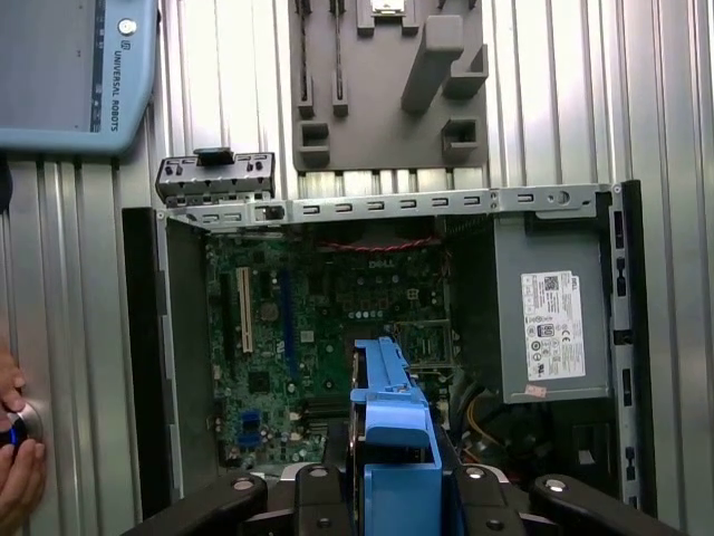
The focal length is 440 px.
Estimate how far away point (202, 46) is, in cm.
46.8
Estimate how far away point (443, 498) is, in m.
0.114
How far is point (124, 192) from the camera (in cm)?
46.6
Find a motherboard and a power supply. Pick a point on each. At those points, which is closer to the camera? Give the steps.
Motherboard: pixel (312, 324), depth ~ 45.6 cm
Power supply: pixel (547, 324), depth ~ 31.9 cm
Comparison: 31.9 < 45.6
Closer: power supply
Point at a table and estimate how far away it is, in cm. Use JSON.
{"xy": [669, 89], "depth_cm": 48.1}
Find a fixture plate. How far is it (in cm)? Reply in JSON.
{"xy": [379, 78], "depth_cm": 46.4}
